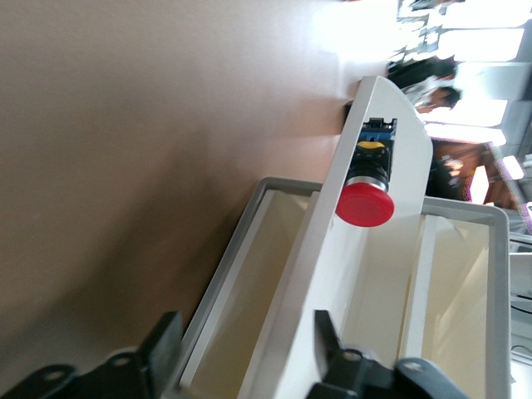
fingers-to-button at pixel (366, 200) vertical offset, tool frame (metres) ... up: 0.059
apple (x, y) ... not visible
